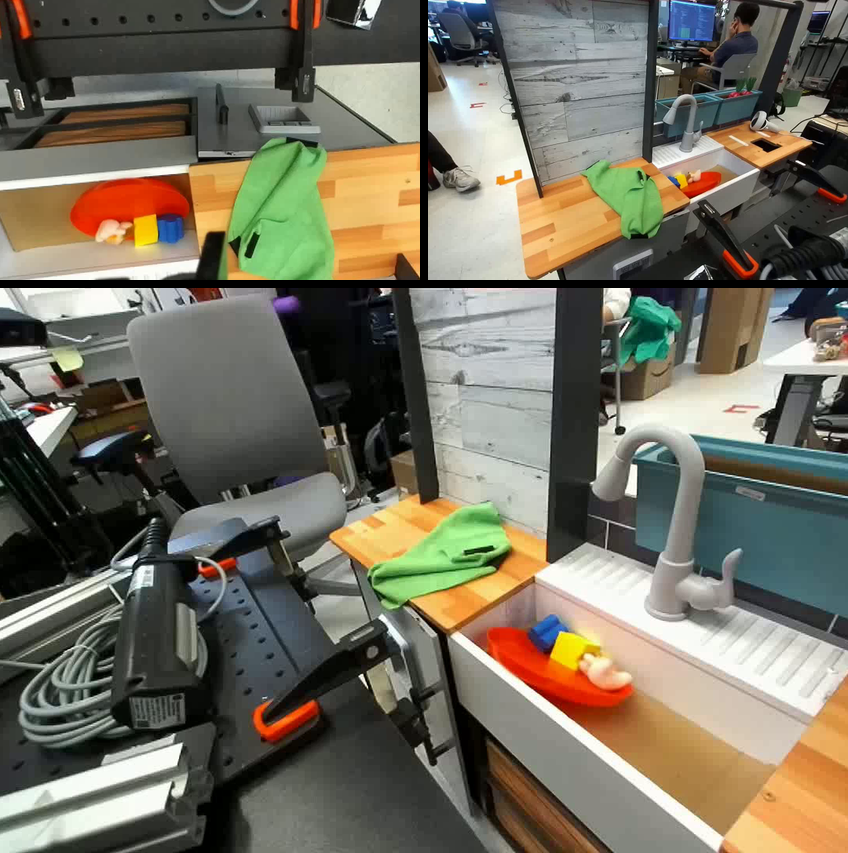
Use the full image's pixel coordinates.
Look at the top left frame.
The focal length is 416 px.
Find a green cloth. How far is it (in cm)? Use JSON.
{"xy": [285, 238], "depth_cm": 65.4}
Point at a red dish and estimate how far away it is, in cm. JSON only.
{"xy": [117, 199], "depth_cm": 66.1}
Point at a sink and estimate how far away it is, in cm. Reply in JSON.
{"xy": [49, 263], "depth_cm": 68.9}
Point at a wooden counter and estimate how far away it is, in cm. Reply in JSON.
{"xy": [378, 210], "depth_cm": 66.9}
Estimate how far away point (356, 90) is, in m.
1.156
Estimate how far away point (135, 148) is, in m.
0.692
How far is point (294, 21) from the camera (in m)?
0.542
